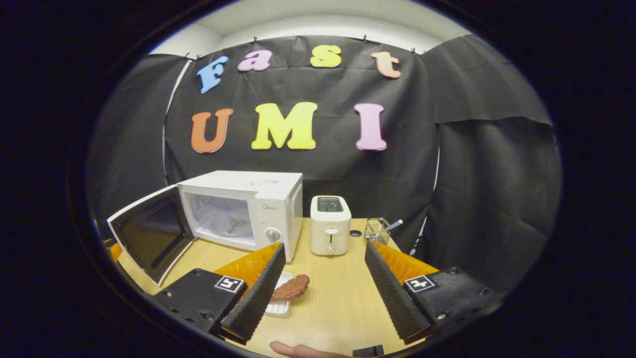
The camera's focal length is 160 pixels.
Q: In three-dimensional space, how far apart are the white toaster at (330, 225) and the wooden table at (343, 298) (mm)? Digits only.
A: 244
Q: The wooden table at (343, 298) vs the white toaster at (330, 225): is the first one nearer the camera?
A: yep
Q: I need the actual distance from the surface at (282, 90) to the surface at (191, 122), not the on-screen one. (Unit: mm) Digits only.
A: 641
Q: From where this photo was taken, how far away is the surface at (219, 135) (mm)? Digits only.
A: 776
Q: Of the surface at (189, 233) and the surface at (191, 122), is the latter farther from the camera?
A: yep
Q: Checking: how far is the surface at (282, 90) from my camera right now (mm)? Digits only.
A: 759
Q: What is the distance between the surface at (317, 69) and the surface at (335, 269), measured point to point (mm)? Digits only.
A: 1101
